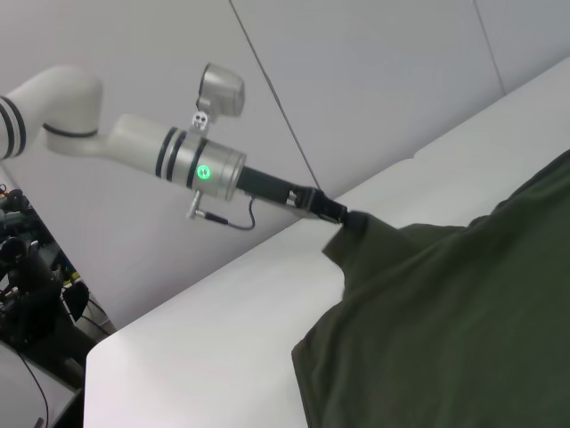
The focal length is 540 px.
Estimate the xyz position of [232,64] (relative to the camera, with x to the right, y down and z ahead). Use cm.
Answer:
(-8.6, -22.7, 81.6)

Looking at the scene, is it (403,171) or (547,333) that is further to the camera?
(403,171)

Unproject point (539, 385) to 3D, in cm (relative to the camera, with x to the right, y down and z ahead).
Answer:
(16.2, 11.1, 35.5)

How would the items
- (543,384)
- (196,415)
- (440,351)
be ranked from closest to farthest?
(543,384) → (440,351) → (196,415)

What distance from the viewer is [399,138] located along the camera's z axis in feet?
3.061

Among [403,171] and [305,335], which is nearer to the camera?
[305,335]

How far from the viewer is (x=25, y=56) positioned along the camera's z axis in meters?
0.726

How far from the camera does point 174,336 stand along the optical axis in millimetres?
698

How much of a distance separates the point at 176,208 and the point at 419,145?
0.431 meters

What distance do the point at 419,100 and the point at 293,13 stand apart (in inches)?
10.36

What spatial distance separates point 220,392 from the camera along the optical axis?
0.532 metres

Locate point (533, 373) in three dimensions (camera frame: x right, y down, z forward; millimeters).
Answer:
(164, 106, 366)

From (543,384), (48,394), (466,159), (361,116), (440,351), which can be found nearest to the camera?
(543,384)

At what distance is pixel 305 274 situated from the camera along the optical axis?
0.683 m

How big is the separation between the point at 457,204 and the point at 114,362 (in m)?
0.481

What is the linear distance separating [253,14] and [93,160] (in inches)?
12.51

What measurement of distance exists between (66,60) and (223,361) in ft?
1.523

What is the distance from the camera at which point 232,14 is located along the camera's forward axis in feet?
2.618

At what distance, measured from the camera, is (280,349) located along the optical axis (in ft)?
1.804

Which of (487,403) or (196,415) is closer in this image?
(487,403)

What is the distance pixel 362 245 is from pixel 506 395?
0.272 metres

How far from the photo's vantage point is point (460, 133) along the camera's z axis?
885 mm

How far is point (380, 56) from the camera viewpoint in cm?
88.6
